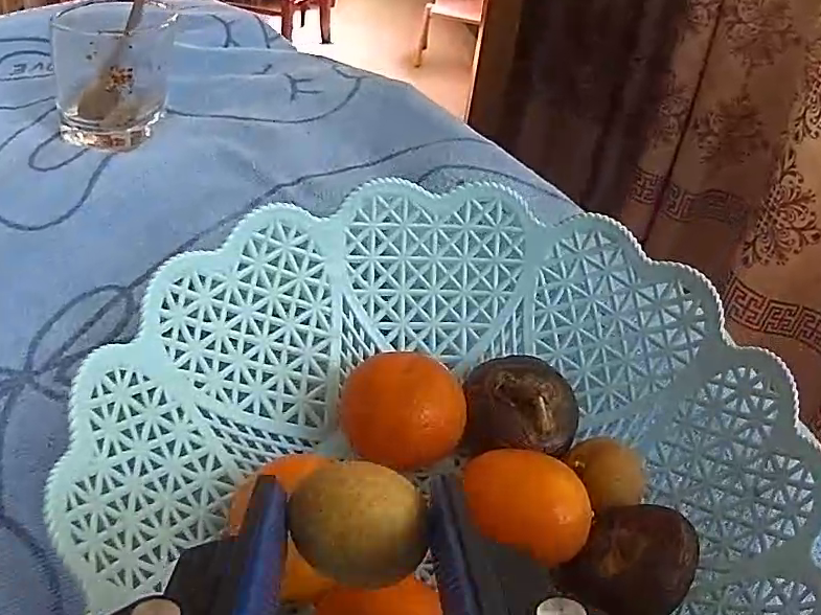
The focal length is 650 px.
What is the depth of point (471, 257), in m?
0.230
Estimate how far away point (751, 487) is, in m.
0.168
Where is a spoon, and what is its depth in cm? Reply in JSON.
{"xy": [109, 78], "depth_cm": 31.2}
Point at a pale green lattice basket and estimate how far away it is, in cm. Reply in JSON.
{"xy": [469, 288], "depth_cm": 23.2}
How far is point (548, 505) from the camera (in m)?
0.167
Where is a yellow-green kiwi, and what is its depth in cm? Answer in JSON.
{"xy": [358, 523], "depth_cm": 11.4}
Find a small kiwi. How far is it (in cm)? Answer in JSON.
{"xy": [605, 469], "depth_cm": 18.3}
